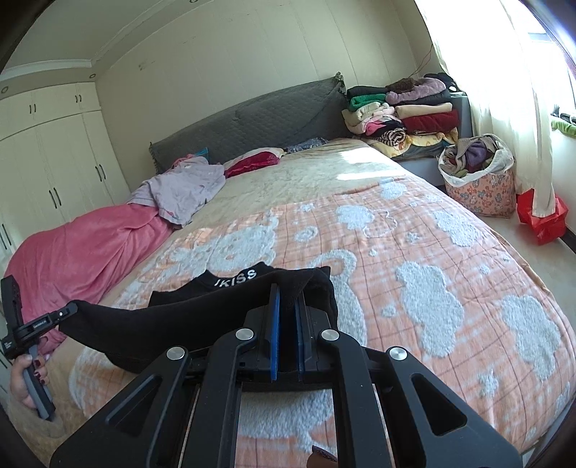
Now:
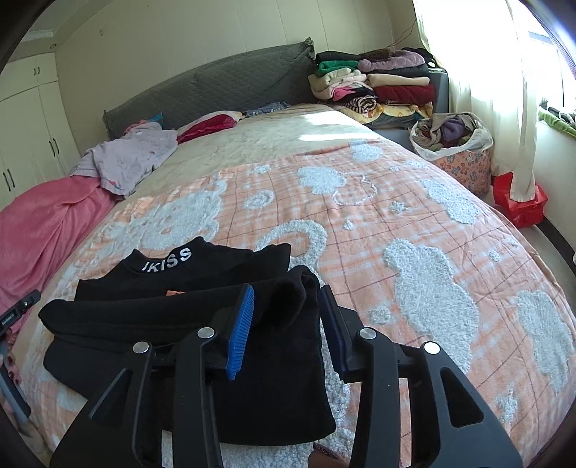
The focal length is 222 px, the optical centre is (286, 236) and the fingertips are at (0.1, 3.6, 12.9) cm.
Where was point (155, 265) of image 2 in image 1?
[226, 281]
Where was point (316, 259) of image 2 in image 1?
[348, 277]
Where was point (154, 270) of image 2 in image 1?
[225, 285]
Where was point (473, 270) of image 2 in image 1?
[463, 281]
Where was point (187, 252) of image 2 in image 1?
[253, 273]
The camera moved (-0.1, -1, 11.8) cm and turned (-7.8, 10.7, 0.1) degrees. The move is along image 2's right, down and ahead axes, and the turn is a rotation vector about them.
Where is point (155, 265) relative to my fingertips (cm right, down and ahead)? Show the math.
Same point in image 1: (226, 281)
Lens distortion: too large to triangulate
Depth by eye ≈ 29.8 cm
Right of the camera ≈ -20.3 cm
Down from the camera ≈ 4.5 cm
Offset = (right, down, depth) − fingertips = (-20.3, 4.5, 29.8) − (0.1, 3.6, 12.9) = (-20.4, 0.9, 16.9) cm
Is that point where the fingertips would close? no
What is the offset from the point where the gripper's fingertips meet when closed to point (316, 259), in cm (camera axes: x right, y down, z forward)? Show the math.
Same point in image 1: (348, 277)
Lens distortion: too large to triangulate
Depth by eye ≈ 26.7 cm
Right of the camera = (x − centre x) × depth ÷ focal length = (316 − 286) × 26.7 ÷ 222 = 3.6 cm
Down from the camera = (y − centre y) × depth ÷ focal length = (259 − 236) × 26.7 ÷ 222 = 2.8 cm
Offset = (right, down, depth) − fingertips = (3.6, 2.8, 26.7) − (0.1, 3.6, 12.9) = (3.5, -0.8, 13.8) cm
Is that point where the fingertips would close? no
